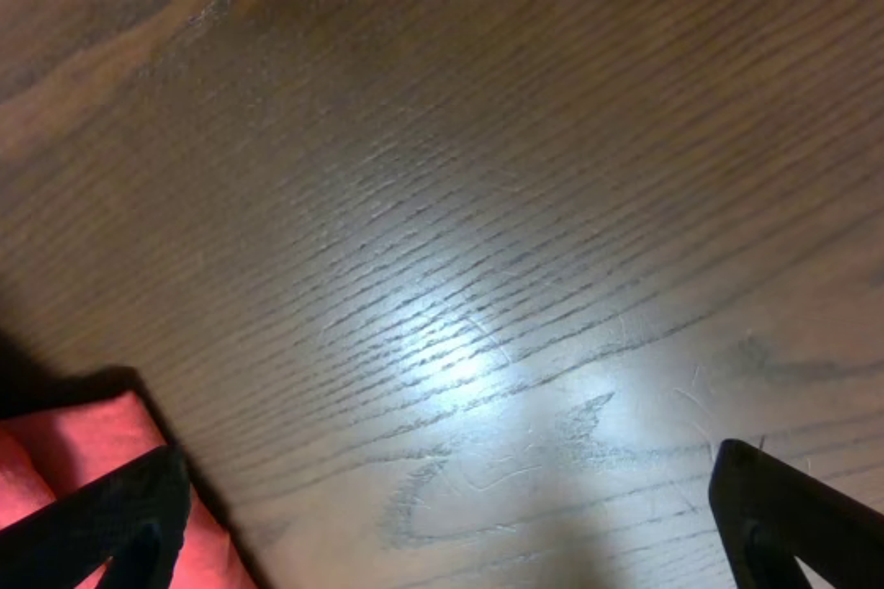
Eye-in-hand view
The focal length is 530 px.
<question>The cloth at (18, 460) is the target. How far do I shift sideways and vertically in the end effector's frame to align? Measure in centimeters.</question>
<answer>16.3 left / 7.0 down</answer>
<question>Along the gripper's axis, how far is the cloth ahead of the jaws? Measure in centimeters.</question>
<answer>8.2</answer>
